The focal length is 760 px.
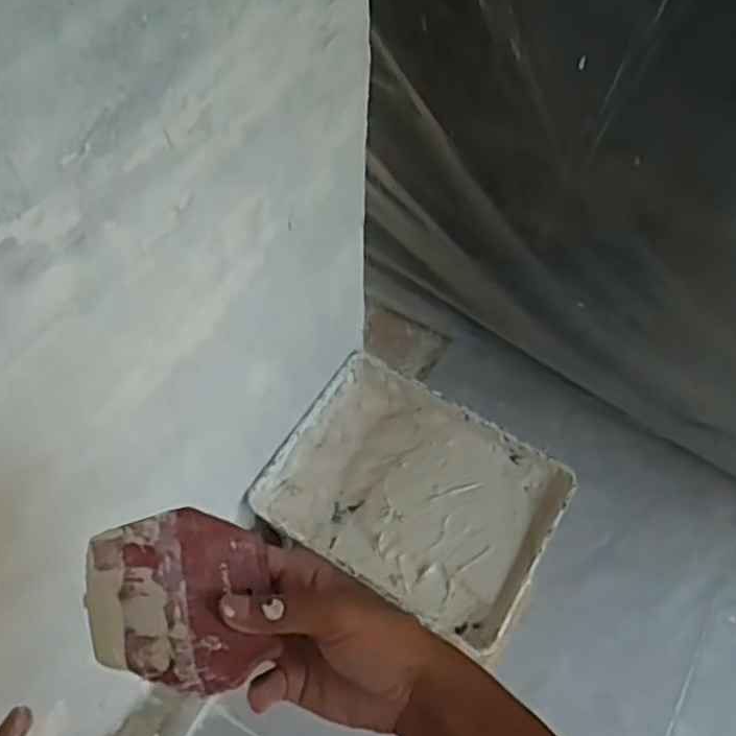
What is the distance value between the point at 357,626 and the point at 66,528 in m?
0.32

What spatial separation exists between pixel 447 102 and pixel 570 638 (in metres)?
0.93

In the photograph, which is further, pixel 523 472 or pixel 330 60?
pixel 523 472

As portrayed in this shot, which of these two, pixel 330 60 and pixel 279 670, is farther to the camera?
pixel 330 60

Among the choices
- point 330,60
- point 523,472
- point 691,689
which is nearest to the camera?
point 330,60

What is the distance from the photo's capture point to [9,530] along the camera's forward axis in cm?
54.6

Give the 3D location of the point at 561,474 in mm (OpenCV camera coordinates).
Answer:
(253, 139, 991)

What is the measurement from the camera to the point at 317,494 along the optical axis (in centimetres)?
103.1

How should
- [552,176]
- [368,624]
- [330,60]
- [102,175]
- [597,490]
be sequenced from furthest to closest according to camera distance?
[597,490]
[552,176]
[330,60]
[102,175]
[368,624]

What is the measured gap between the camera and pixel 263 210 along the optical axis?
650 millimetres

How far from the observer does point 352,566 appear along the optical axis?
95.5 centimetres

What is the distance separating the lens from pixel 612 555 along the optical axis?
4.505 ft

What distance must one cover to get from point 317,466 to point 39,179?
693 millimetres

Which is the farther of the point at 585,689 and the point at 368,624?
the point at 585,689

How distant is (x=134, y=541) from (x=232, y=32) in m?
0.33

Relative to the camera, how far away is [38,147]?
40.8 centimetres

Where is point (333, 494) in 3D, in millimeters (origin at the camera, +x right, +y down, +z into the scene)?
(-47, 172, 1031)

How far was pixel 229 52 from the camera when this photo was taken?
1.672 feet

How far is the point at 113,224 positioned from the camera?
0.49m

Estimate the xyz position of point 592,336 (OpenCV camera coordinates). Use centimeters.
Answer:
(35.7, -5.0, 120.6)

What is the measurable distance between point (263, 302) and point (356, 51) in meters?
0.24

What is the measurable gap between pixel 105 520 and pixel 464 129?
2.021ft

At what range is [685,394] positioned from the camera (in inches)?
46.72
